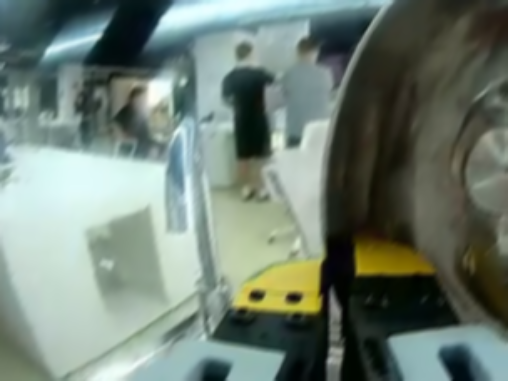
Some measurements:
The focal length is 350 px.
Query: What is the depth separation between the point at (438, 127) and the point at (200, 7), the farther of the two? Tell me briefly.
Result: 4.39 m behind.
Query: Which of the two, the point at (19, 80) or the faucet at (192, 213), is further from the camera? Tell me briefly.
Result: My answer is the point at (19, 80).
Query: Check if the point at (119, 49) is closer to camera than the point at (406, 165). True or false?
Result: false
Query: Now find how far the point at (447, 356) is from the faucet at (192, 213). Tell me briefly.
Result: I'd say 0.21 m.
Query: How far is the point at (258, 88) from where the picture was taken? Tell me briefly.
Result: 3.57 m, roughly.
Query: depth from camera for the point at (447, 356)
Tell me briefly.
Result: It's about 0.06 m away.
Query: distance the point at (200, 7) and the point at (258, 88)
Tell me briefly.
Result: approx 1.97 m
